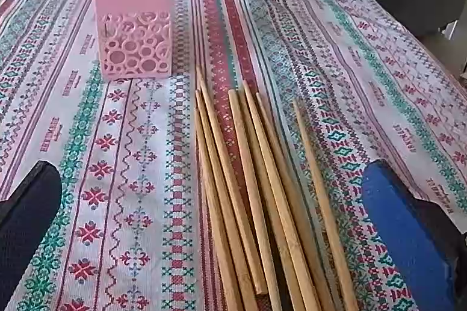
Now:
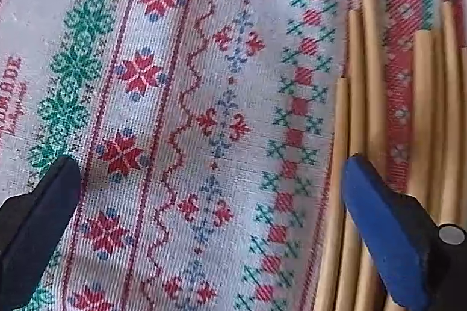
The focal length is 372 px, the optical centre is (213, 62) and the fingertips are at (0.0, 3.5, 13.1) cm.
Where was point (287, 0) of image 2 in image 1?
[168, 92]
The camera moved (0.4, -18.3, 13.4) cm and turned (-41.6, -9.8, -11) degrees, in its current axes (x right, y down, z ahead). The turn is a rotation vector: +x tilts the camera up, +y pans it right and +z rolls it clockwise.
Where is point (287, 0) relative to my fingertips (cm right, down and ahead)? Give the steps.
Same point in image 1: (168, 92)
Lens distortion: small
Without the rotation = (168, 92) rotated by (41.6, 9.8, 11) degrees = (257, -222)
Disparity in y = -222 - 0 = -222 px
Pixels from centre = -222 - 62 = -284 px
Depth = (focal length * move down - pixels from centre * move ahead) / disparity = (372 * (-18.3) - (-284) * 13.4) / (-222) = (-6807.6 - (-3805.6)) / (-222) = -3002 / (-222) = 13.5 cm
Right of the camera = (x - centre x) * depth / focal length = (287 - 213) * 13.5 / 372 = 2.7 cm
Down from the camera = (y - centre y) * depth / focal length = (0 - 62) * 13.5 / 372 = -2.2 cm
From the fingertips = (right, down, depth) - fingertips = (2.7, -2.2, 13.5) - (0.0, 3.5, 13.1) = (2.7, -5.7, 0.4) cm
Between the fingers? no
